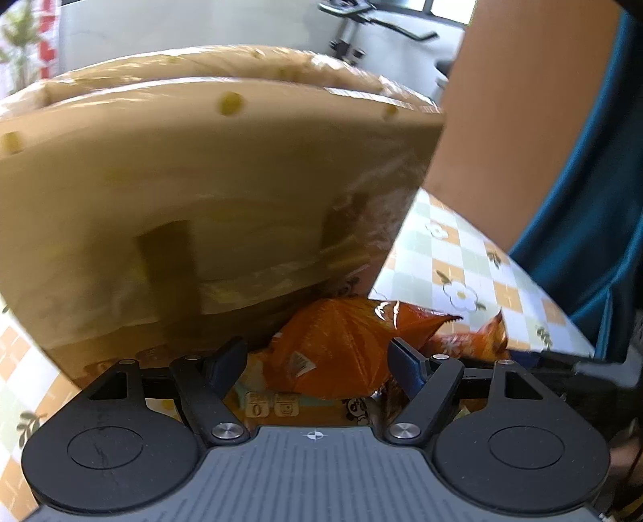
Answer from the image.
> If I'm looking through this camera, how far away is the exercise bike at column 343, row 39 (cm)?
That's 133.2 cm.
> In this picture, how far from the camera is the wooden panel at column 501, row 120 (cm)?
44.4 cm from the camera.
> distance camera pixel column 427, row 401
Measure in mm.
It's 70 mm away.
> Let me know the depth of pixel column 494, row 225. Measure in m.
I'd estimate 0.522 m.
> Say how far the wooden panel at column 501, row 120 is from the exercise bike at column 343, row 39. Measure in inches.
Approximately 53.9 in.
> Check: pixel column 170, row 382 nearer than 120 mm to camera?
yes
